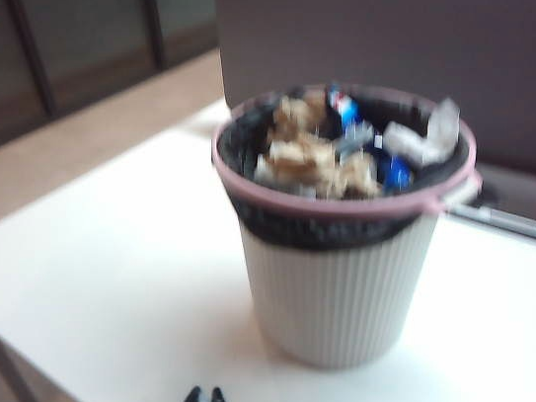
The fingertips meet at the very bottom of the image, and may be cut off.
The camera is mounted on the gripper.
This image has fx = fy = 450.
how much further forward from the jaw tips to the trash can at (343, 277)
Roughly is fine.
0.26 meters in the pointing direction.
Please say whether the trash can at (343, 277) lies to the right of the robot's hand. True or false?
true
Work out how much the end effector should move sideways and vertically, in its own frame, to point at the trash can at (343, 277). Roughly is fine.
Shift 0.09 meters right and 0.18 meters down.
